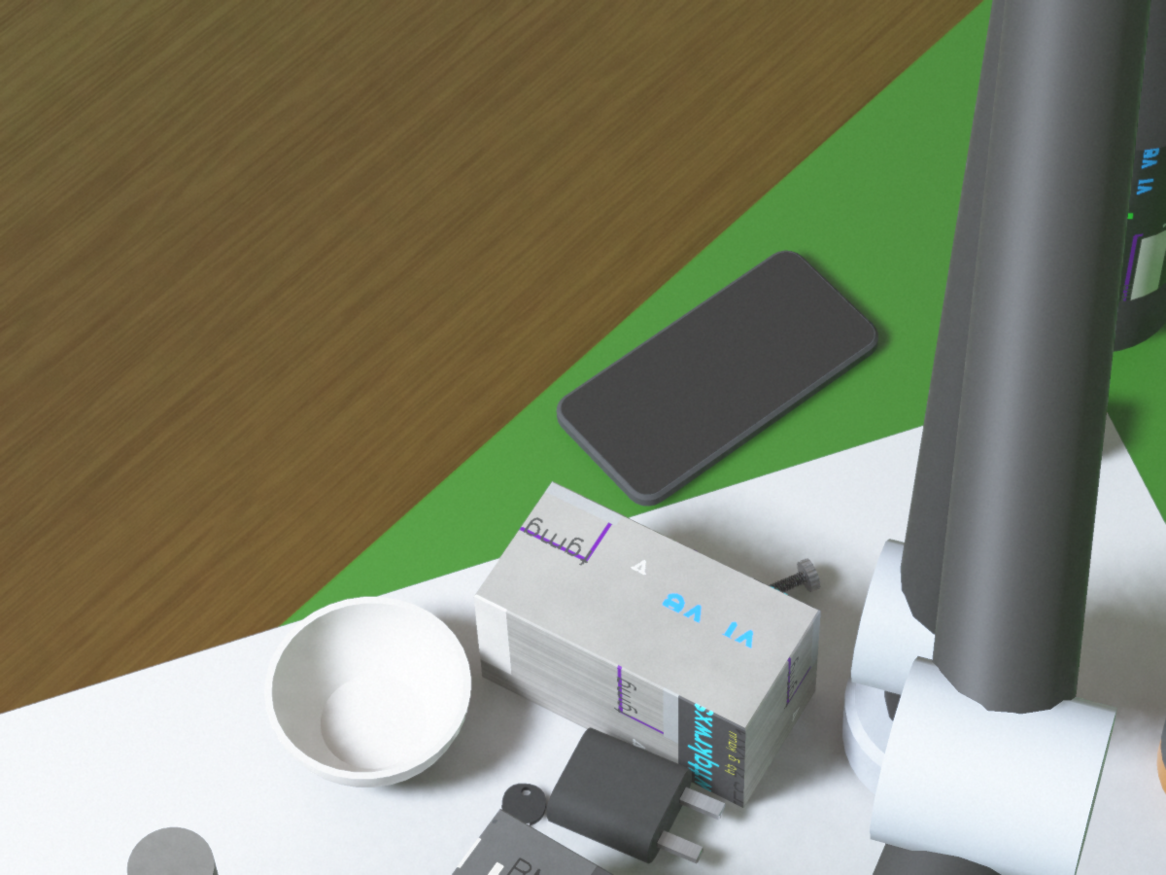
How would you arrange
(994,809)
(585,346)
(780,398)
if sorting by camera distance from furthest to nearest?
(585,346)
(780,398)
(994,809)

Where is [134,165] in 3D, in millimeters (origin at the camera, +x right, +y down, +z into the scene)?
(-238, -144, 1814)

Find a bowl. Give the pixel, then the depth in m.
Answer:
[367,691], 1.463 m

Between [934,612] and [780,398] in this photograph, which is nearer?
[934,612]

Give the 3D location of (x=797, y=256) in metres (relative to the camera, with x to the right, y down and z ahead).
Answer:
(0.099, -0.083, 1.577)

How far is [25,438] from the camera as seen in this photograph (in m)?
1.894

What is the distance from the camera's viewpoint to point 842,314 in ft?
5.113

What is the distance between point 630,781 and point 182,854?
0.289 metres

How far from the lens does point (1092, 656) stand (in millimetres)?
1468

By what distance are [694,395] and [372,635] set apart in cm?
18.9

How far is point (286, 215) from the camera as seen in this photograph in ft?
6.443

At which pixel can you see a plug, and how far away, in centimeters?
(627, 798), 141.1 centimeters

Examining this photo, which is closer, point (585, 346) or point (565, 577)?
point (565, 577)

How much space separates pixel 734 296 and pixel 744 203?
882 millimetres

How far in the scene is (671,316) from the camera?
1570 millimetres

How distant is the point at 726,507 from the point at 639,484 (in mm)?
40

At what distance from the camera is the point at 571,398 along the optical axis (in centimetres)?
153.8

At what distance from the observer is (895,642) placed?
53.05 inches

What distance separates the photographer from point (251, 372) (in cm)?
204.2
